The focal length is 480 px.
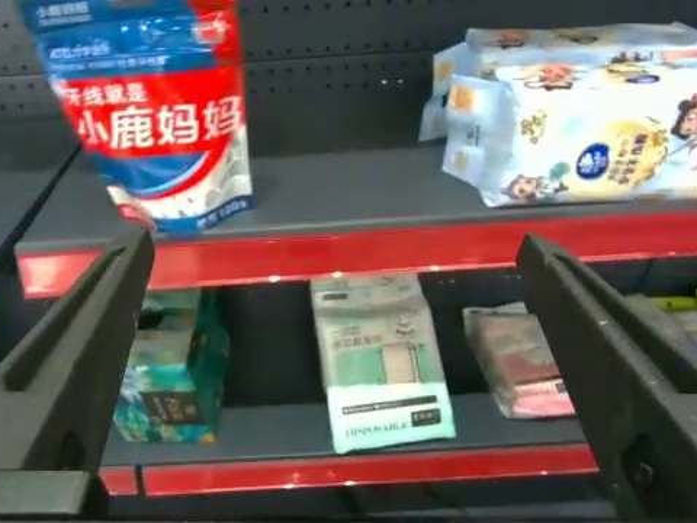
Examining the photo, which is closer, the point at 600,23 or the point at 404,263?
the point at 404,263

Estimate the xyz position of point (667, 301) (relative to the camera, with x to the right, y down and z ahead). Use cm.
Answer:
(55.5, 7.1, 89.1)

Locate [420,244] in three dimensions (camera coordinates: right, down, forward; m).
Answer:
(0.061, -0.014, 0.422)

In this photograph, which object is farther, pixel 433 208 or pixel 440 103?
pixel 440 103

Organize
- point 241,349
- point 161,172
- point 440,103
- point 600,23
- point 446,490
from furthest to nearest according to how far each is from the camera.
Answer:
point 446,490, point 241,349, point 600,23, point 440,103, point 161,172

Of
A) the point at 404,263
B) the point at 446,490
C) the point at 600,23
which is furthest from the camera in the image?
the point at 446,490

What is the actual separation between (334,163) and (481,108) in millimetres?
152

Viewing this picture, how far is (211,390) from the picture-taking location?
63.8 cm

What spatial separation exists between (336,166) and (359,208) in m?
0.081

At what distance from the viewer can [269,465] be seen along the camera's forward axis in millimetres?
626

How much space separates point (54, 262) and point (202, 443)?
0.362 meters

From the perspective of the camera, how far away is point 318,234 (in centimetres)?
41.0

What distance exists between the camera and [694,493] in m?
0.075

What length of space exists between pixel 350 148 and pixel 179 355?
0.307 meters

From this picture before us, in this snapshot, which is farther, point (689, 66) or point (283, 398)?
point (283, 398)

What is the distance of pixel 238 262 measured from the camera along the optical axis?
0.405m

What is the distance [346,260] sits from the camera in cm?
41.8

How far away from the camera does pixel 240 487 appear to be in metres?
0.628

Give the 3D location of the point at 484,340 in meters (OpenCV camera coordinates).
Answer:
(0.212, 0.126, 0.775)

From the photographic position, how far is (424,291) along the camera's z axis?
0.842m

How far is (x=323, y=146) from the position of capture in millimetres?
527

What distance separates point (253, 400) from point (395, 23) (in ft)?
1.808

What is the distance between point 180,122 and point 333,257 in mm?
165
